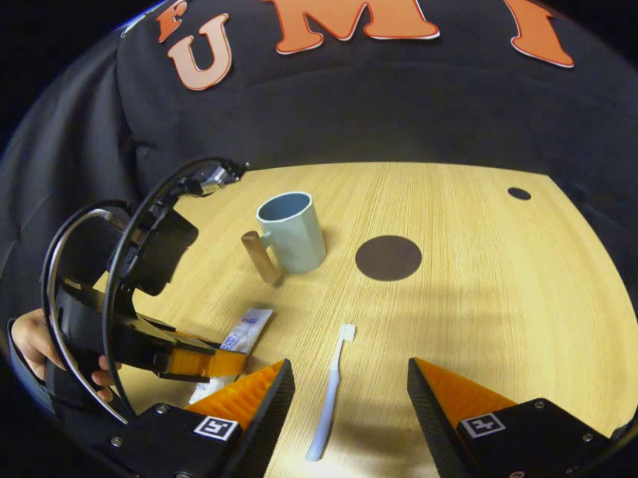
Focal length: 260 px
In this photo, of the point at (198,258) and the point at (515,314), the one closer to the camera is the point at (515,314).
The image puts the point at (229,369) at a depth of 0.21 metres.
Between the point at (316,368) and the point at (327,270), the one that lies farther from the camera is the point at (327,270).
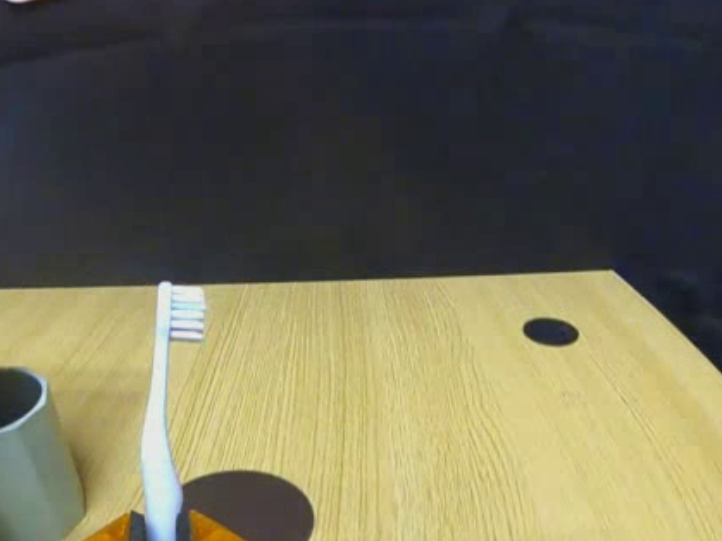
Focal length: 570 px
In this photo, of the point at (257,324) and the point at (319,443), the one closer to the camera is the point at (319,443).
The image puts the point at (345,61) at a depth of 0.49 metres.
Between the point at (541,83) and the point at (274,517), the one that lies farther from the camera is the point at (541,83).
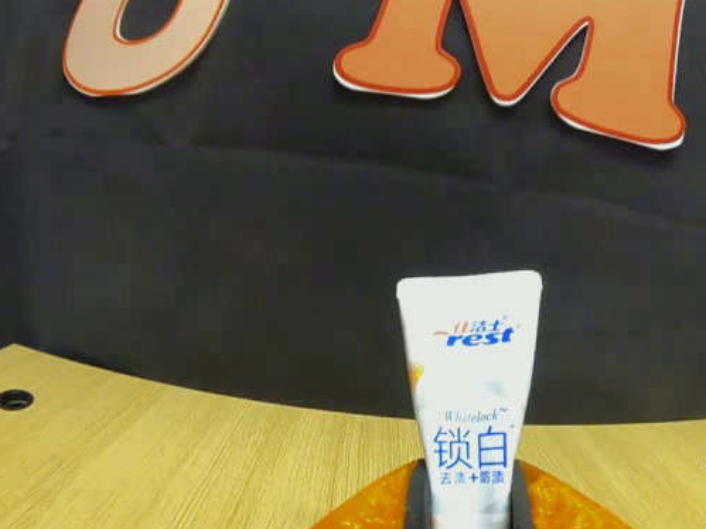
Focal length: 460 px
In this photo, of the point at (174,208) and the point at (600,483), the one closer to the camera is the point at (600,483).
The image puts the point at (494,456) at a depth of 0.11 metres.
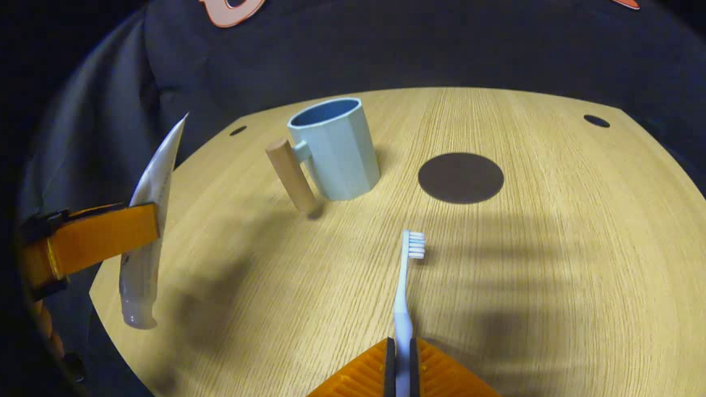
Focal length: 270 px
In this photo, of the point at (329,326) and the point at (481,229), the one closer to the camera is the point at (329,326).
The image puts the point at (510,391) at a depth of 0.09 metres.
